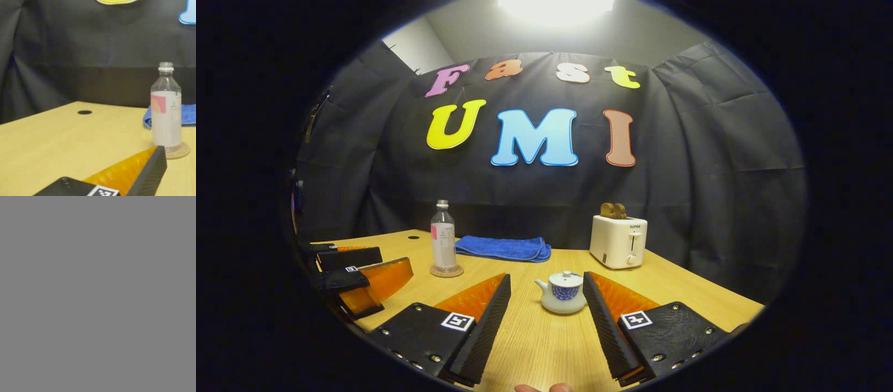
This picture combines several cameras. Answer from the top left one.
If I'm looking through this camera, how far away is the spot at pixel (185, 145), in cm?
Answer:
around 38.2 centimetres
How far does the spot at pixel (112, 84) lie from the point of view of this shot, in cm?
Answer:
around 79.6 centimetres
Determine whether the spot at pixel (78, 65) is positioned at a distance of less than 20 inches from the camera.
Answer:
no
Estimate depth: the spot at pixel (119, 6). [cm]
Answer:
around 70.6 centimetres
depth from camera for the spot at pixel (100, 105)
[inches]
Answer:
around 33.9 inches
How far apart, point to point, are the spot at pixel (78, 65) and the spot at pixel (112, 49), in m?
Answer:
around 0.199 metres
